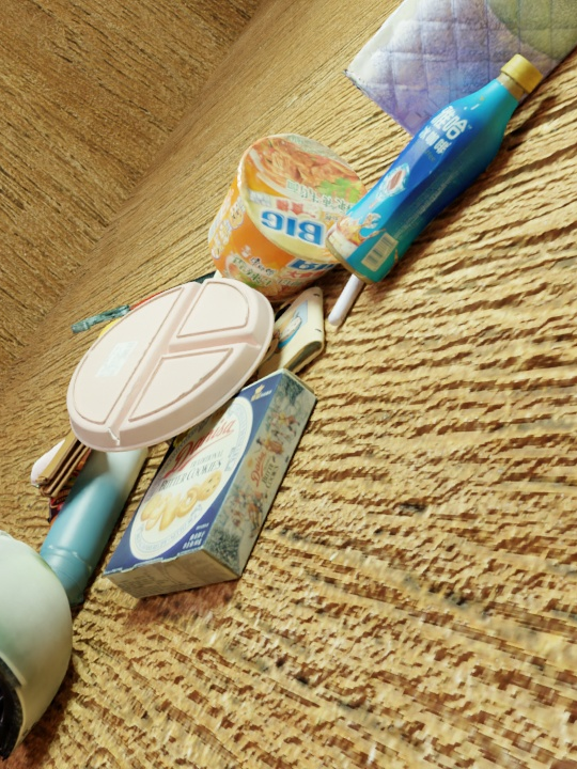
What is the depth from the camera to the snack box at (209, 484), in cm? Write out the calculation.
Edges: (282, 370), (158, 594)
Real size across the line of sight: about 22.3 cm
Apparent size = sqrt((282 - 158)^2 + (594 - 370)^2) = 256 px
Focal length: about 980 px
Distance = focal length * real size / apparent size = 980 * 22.3 / 256 = 85.4 cm
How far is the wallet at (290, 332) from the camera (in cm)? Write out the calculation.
Edges: (319, 287), (257, 379)
Real size across the line of sight: about 10.7 cm
Apparent size = sqrt((319 - 257)^2 + (379 - 287)^2) = 111 px
Distance = focal length * real size / apparent size = 980 * 10.7 / 111 = 94.5 cm
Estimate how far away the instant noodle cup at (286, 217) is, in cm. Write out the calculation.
Edges: (319, 142), (253, 288)
Real size across the line of sight: about 16.3 cm
Apparent size = sqrt((319 - 253)^2 + (288 - 142)^2) = 160 px
Distance = focal length * real size / apparent size = 980 * 16.3 / 160 = 99.8 cm
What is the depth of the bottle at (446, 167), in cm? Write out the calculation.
Edges: (532, 64), (343, 264)
Real size across the line of sight: about 23.5 cm
Apparent size = sqrt((532 - 343)^2 + (264 - 64)^2) = 275 px
Distance = focal length * real size / apparent size = 980 * 23.5 / 275 = 83.7 cm
